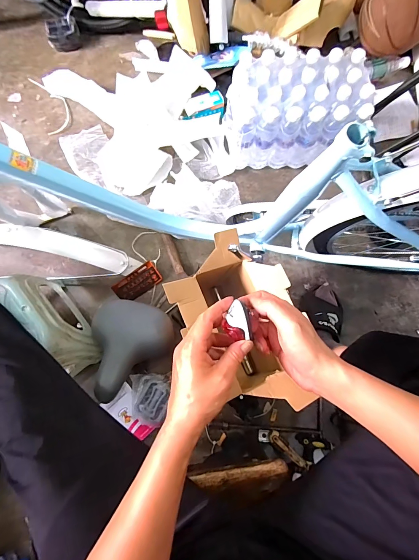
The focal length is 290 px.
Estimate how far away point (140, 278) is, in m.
0.817
